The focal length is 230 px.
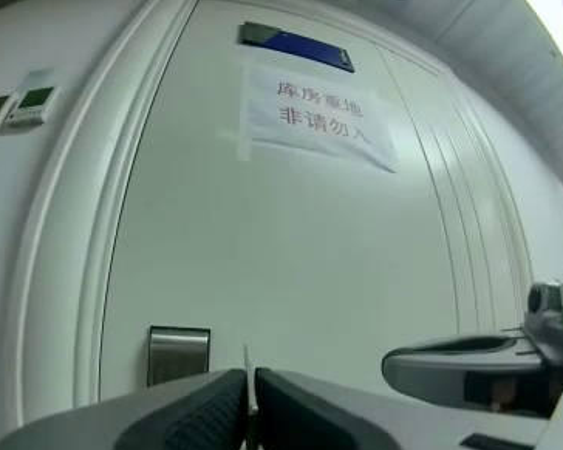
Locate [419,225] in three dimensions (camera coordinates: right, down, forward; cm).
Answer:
(25.5, -0.5, 41.2)

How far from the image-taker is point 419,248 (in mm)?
392

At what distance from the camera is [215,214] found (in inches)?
11.56

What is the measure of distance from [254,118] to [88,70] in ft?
1.076

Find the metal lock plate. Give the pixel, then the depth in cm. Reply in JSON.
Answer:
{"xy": [178, 356], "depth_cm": 21.1}

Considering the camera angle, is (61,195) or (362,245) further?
(362,245)

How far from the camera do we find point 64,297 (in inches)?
7.14

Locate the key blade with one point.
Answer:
(245, 364)

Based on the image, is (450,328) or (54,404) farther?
(450,328)

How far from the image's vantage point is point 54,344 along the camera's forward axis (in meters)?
0.158

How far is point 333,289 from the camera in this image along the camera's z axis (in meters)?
0.307

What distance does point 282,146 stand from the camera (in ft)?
1.215

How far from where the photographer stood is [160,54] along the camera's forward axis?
0.374 metres

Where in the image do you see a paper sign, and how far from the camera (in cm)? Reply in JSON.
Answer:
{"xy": [310, 119], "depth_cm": 41.4}

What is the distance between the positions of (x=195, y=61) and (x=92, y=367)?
53.2 cm

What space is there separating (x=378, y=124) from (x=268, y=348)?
0.481m

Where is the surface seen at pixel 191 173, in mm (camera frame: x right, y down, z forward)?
(-122, -73, 304)

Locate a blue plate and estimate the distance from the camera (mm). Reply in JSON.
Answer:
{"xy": [294, 47], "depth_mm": 504}

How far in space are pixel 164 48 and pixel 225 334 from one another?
1.761ft

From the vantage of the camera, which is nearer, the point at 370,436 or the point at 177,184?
the point at 370,436

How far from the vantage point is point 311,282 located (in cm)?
30.1
